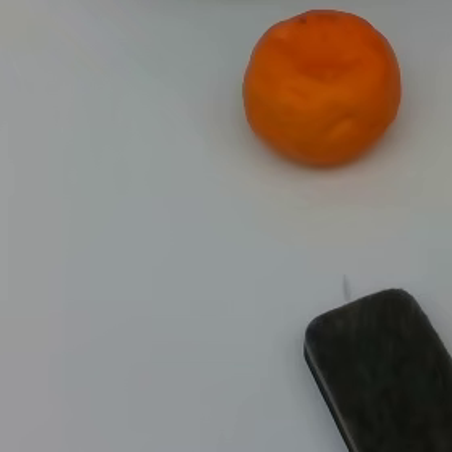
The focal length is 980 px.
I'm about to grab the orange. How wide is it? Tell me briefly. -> 77 mm
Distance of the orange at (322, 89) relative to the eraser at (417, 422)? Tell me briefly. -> Looks like 155 mm.
